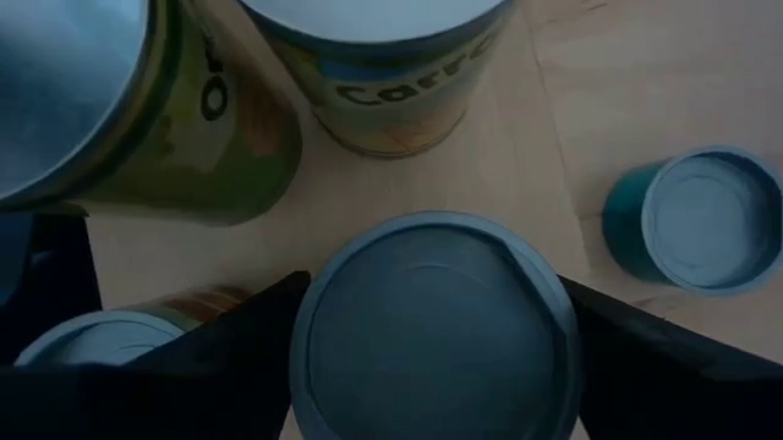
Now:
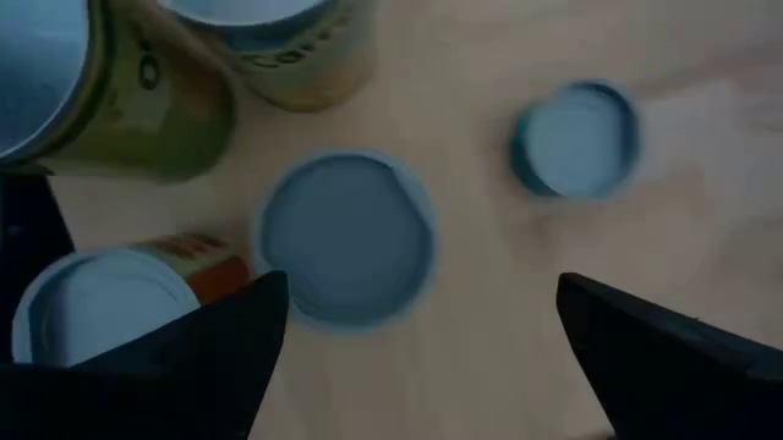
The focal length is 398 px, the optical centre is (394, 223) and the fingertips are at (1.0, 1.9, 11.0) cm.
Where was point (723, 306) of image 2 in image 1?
out of view
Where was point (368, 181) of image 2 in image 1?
[473, 261]
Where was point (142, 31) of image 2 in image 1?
[213, 46]
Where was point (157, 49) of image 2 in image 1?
[227, 71]
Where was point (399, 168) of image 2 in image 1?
[516, 246]
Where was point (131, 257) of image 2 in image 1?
[146, 324]
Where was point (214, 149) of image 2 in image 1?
[271, 193]
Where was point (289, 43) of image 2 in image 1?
[403, 75]
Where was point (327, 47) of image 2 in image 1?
[443, 85]
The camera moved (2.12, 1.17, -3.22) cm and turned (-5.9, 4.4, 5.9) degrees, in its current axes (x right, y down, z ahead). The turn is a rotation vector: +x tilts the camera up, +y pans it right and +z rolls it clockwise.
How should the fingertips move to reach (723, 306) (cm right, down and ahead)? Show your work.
In image 1: out of view, so can't triangulate
Estimated depth: about 26.0 cm
Right of the camera: about 21.9 cm
Down from the camera: about 5.5 cm
From the fingertips = (right, down, depth) - fingertips = (21.9, 5.5, 26.0) - (1.0, 1.9, 11.0) = (20.9, 3.6, 15.0) cm
Between the fingers? no
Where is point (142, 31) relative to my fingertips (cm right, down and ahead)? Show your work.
In image 1: (213, 46)
Lens distortion: small, but the parallax is too slight for a reliable depth
Estimated depth: about 11.5 cm
Right of the camera: about -7.4 cm
Down from the camera: about -5.7 cm
From the fingertips = (right, down, depth) - fingertips = (-7.4, -5.7, 11.5) - (1.0, 1.9, 11.0) = (-8.4, -7.6, 0.5) cm
Between the fingers? no
